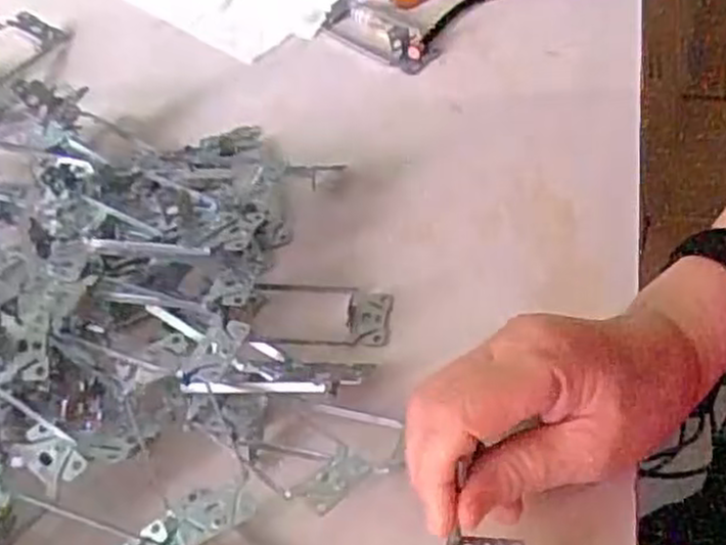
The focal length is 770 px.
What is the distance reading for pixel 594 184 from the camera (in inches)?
17.92

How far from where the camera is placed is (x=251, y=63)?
0.57 meters

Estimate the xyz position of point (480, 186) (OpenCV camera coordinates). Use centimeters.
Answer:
(7.3, -5.1, 46.9)

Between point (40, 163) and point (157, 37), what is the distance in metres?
0.15

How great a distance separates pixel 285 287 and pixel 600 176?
0.20 metres

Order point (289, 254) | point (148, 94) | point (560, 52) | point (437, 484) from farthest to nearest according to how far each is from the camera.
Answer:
1. point (148, 94)
2. point (560, 52)
3. point (289, 254)
4. point (437, 484)

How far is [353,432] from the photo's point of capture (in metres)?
0.37

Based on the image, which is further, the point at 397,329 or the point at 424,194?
the point at 424,194

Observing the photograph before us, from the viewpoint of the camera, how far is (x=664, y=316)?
320 mm

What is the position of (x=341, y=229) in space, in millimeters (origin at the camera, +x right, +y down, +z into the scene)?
(-9, -24, 464)

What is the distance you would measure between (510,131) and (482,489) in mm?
269

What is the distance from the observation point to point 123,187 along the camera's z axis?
0.47m

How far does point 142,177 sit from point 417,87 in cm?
18.2

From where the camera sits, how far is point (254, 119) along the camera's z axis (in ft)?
1.74

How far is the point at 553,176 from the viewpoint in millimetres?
466

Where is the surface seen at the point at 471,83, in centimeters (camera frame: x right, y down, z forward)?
(7.5, -12.3, 51.8)

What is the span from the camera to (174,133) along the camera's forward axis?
0.54 meters

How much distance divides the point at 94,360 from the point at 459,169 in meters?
0.23

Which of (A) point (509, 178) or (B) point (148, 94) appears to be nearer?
(A) point (509, 178)

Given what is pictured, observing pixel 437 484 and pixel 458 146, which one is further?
pixel 458 146

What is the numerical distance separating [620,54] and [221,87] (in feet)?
0.88

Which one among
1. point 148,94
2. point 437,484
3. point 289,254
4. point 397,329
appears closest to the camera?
point 437,484

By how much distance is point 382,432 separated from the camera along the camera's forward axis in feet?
1.22
